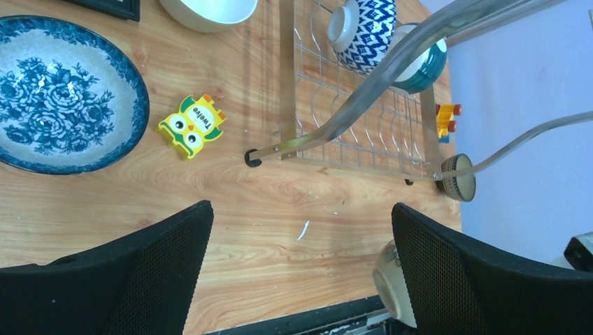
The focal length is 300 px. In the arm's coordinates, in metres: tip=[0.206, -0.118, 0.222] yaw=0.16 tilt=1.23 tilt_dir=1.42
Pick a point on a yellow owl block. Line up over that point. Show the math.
Yellow owl block: pixel (188, 128)
Where the gripper would land: (164, 223)
Offset right in the image ≈ 0.006 m
Offset up in the image ≈ 0.099 m
Image right, in the arm's axes = (cos(yaw), sin(yaw)) = (cos(0.16), sin(0.16)) = (0.987, 0.159)
Image up, in the arm's axes = (-sin(yaw), cos(yaw)) = (-0.159, 0.987)
Move = offset right × image right + offset up × image up = 0.006 × (0.987, 0.159) + 0.099 × (-0.159, 0.987) = (-0.010, 0.099) m
New position = tip + move = (0.206, -0.118) + (-0.010, 0.099) = (0.196, -0.019) m
Distance to move = √((-0.010)² + 0.099²) = 0.100 m
Lined up to begin with (within 0.02 m)? 0.100 ≥ 0.02, so no
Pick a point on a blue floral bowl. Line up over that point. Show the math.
Blue floral bowl: pixel (75, 93)
Where the gripper would land: (164, 223)
Offset right in the image ≈ -0.094 m
Offset up in the image ≈ 0.107 m
Image right, in the arm's axes = (cos(yaw), sin(yaw)) = (cos(0.16), sin(0.16)) = (0.987, 0.159)
Image up, in the arm's axes = (-sin(yaw), cos(yaw)) = (-0.159, 0.987)
Move = offset right × image right + offset up × image up = -0.094 × (0.987, 0.159) + 0.107 × (-0.159, 0.987) = (-0.110, 0.091) m
New position = tip + move = (0.206, -0.118) + (-0.110, 0.091) = (0.096, -0.027) m
Distance to move = √((-0.110)² + 0.091²) = 0.143 m
Lined up to begin with (within 0.02 m)? 0.143 ≥ 0.02, so no
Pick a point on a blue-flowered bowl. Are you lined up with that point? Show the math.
Blue-flowered bowl: pixel (361, 27)
Where the gripper would land: (164, 223)
Offset right in the image ≈ 0.177 m
Offset up in the image ≈ 0.257 m
Image right, in the arm's axes = (cos(yaw), sin(yaw)) = (cos(0.16), sin(0.16)) = (0.987, 0.159)
Image up, in the arm's axes = (-sin(yaw), cos(yaw)) = (-0.159, 0.987)
Move = offset right × image right + offset up × image up = 0.177 × (0.987, 0.159) + 0.257 × (-0.159, 0.987) = (0.134, 0.282) m
New position = tip + move = (0.206, -0.118) + (0.134, 0.282) = (0.340, 0.164) m
Distance to move = √(0.134² + 0.282²) = 0.312 m
Lined up (within 0.02 m)? 0.312 ≥ 0.02, so no
